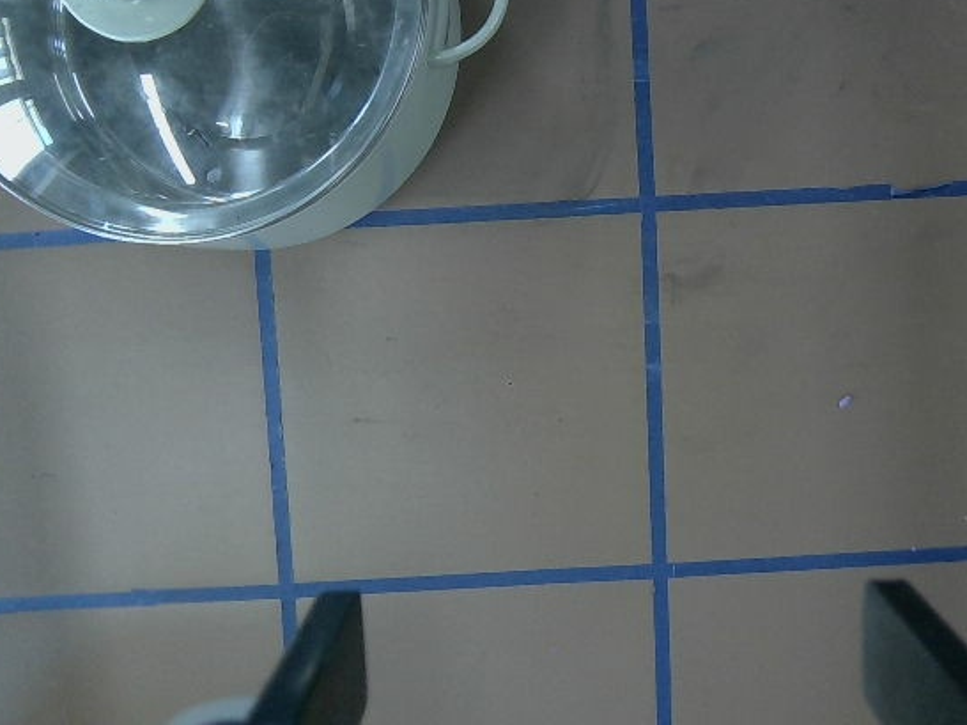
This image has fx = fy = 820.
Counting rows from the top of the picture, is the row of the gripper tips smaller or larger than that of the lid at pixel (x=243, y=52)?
larger
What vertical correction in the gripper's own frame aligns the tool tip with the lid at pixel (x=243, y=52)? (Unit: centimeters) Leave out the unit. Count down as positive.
-16.7
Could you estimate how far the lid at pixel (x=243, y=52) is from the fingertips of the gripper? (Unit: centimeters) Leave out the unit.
39.4
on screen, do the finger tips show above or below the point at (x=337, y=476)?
below
